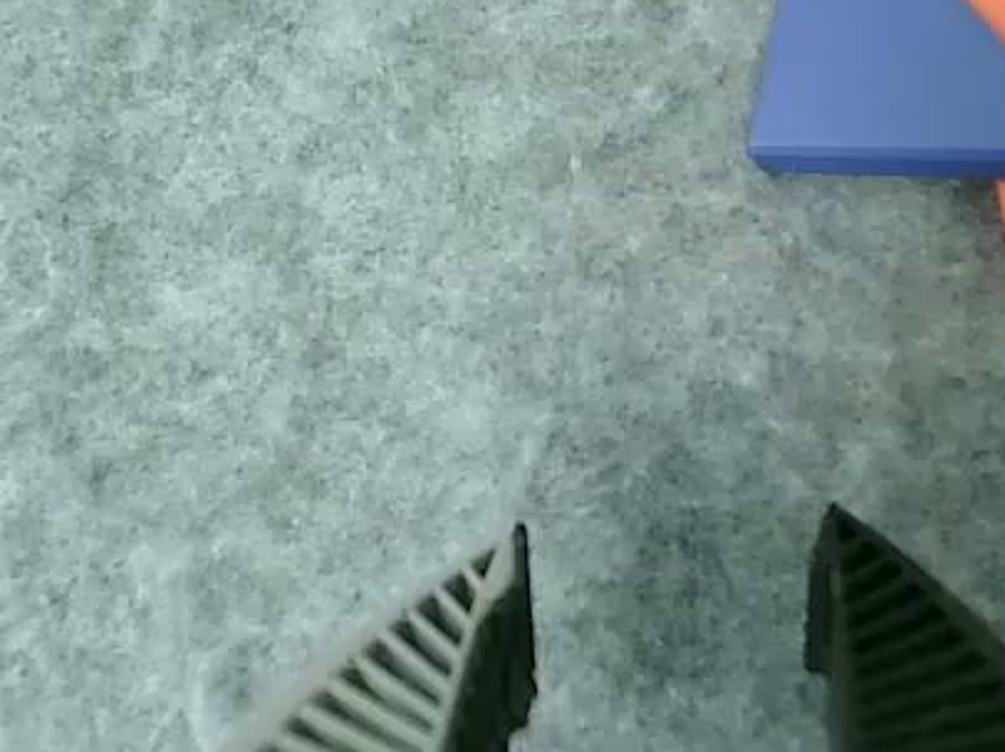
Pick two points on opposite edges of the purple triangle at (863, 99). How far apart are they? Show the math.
Real size ≈ 3.3 cm
Edge pixels: (784, 172), (970, 4)
Apparent size = √((970 − 784)² + (172 − 4)²) = 251 px
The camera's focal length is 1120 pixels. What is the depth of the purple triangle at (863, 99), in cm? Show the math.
Distance = focal length × real size ÷ apparent size = 1120 × 3.3 ÷ 251 = 14.7 cm
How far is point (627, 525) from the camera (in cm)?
15.3
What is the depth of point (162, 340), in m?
0.167
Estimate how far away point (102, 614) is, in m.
0.162
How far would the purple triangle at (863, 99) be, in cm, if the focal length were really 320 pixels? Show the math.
Distance = focal length × real size ÷ apparent size = 320 × 3.3 ÷ 251 = 4.2 cm
